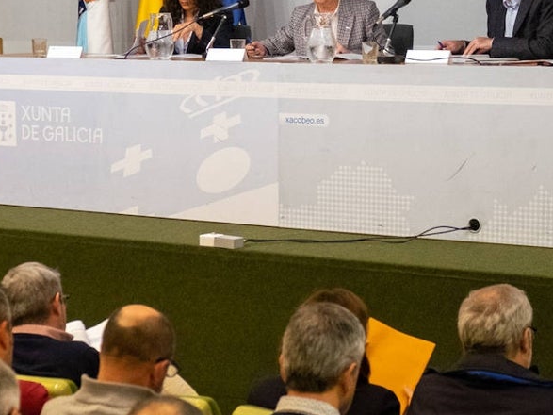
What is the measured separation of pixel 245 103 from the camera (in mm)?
5227

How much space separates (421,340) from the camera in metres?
4.29

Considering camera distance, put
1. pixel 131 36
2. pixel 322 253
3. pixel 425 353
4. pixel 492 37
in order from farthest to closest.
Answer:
pixel 131 36, pixel 492 37, pixel 322 253, pixel 425 353

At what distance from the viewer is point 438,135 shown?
4899 mm

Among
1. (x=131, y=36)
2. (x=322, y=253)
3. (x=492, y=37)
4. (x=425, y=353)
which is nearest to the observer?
(x=425, y=353)

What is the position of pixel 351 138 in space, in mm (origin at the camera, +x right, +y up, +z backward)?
(289, 266, -5059)

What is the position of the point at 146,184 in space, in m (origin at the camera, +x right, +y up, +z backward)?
(-0.55, 0.10, -5.49)

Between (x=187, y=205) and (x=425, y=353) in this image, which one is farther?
(x=187, y=205)

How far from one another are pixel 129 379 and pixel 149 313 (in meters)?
0.15

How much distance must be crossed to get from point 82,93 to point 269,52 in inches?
37.7

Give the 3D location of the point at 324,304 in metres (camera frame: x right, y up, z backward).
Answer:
(0.11, -0.21, -2.87)

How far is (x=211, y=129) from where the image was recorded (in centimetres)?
530

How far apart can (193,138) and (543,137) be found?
1423mm

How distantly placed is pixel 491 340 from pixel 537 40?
2.49 metres

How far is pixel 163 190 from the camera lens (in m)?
5.45

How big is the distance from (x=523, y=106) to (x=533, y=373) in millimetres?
1862

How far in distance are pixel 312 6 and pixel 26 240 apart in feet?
6.36

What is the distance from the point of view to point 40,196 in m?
5.75

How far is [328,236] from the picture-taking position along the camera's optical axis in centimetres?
508

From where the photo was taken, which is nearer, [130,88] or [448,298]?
[448,298]

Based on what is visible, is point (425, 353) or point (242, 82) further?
point (242, 82)

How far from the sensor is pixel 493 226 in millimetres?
4877

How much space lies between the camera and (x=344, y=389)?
2.70 meters
